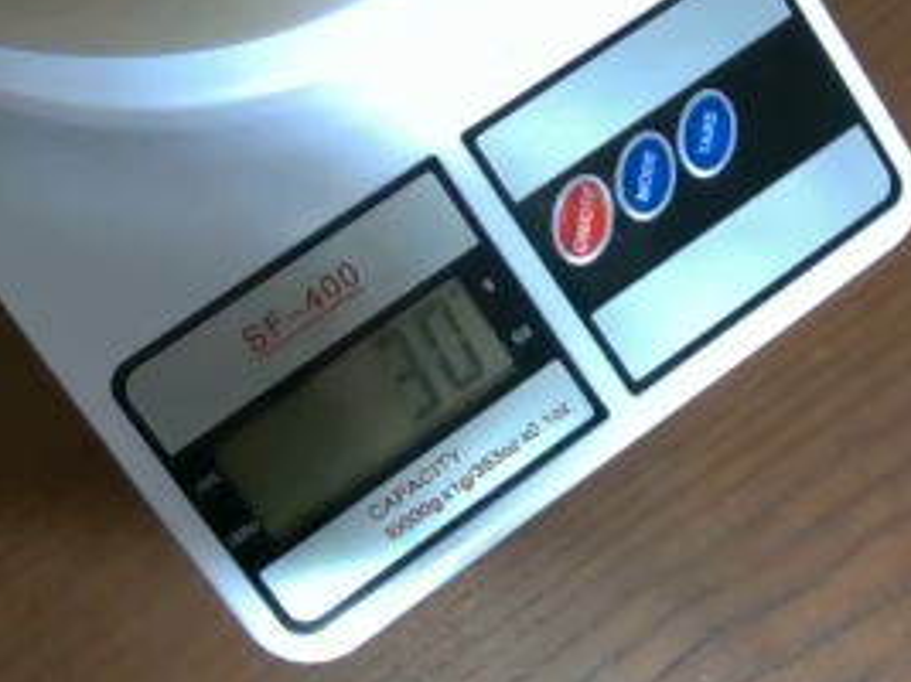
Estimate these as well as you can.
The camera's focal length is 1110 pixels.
The display lies at roughly 0.191 m from the camera.
The display measures 0.019 m across.
The actual length of the display is close to 0.052 m.
